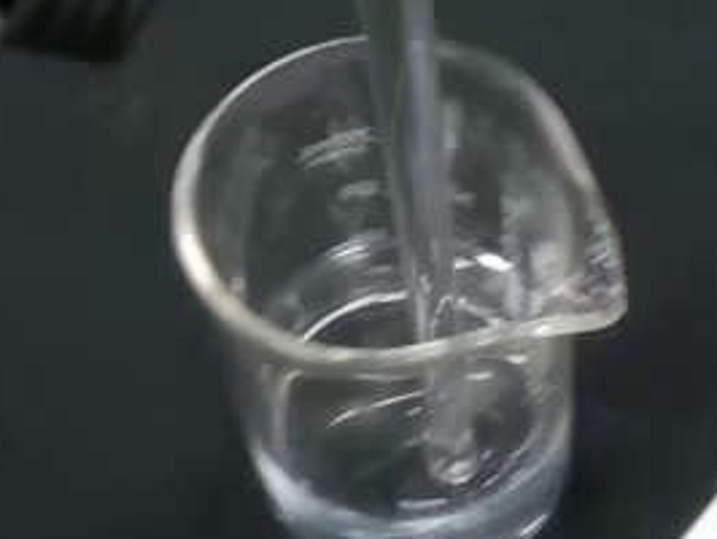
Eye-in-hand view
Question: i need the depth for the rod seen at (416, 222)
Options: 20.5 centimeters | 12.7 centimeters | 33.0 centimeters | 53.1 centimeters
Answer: 33.0 centimeters

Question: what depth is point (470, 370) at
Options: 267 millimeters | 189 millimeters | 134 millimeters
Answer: 267 millimeters

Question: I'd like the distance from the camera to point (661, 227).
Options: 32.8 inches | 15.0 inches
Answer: 15.0 inches

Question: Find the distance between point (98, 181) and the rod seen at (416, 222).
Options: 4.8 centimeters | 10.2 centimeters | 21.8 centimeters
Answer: 10.2 centimeters

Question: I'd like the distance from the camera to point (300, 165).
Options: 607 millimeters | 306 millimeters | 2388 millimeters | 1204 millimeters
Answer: 306 millimeters

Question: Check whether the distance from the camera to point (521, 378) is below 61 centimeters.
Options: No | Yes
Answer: Yes

